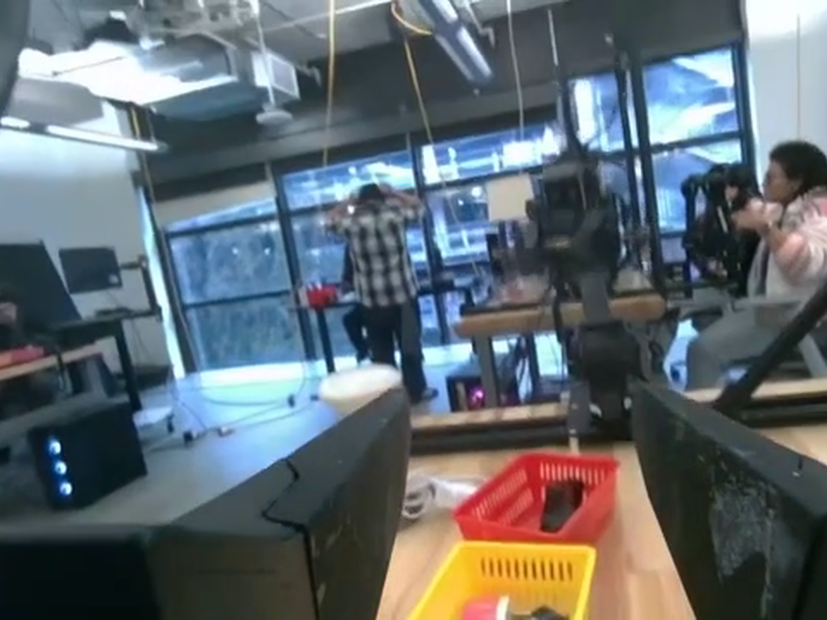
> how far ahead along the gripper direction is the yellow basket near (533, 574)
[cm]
approximately 24.0 cm
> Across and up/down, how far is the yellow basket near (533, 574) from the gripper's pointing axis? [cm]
right by 3.2 cm and down by 28.0 cm
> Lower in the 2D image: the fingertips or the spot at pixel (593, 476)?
the spot at pixel (593, 476)
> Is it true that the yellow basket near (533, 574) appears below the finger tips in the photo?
yes
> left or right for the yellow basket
right
